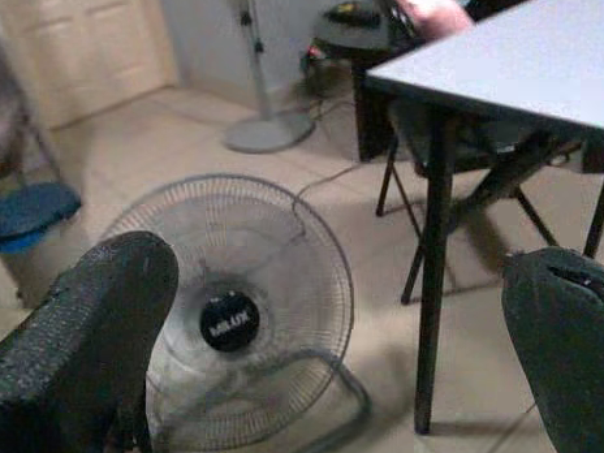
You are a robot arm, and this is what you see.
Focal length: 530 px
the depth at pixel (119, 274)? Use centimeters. 7.7
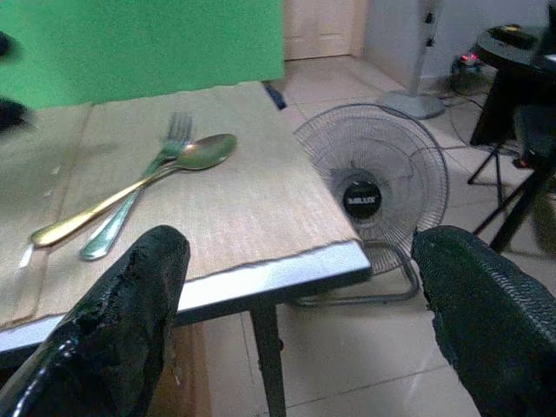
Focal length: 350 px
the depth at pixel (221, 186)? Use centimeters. 29.7
